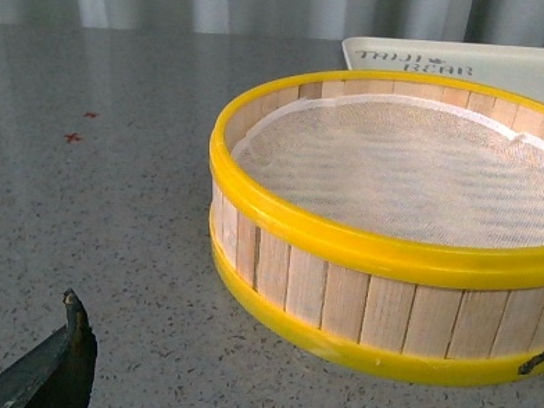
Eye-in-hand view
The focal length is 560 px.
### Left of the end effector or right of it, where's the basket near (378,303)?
right

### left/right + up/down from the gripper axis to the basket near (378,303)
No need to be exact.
1in right, then 3in down

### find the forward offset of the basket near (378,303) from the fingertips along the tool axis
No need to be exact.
around 4in

